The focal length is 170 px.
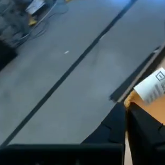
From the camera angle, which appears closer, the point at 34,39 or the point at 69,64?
the point at 69,64

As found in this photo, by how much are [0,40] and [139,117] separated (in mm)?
2861

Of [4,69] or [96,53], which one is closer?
[96,53]

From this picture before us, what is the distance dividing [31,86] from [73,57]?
2.051ft

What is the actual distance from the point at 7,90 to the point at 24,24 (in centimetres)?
117.3

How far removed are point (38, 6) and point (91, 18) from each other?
112.5 cm

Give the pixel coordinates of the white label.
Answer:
[154, 85]

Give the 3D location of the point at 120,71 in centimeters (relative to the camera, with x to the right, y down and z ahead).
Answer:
(38.6, -11.0, 170.5)

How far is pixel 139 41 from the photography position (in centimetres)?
180.2

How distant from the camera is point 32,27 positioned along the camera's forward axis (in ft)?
10.004

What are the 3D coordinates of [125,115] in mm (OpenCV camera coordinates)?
(21, 16, 83)

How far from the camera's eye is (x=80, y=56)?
2.116m

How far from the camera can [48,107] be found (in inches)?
75.12

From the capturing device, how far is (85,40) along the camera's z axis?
2.239 m

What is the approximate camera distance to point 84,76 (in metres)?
1.904

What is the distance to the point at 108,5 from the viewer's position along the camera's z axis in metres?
2.432

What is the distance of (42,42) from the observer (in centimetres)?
266.5

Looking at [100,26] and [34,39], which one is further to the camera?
[34,39]
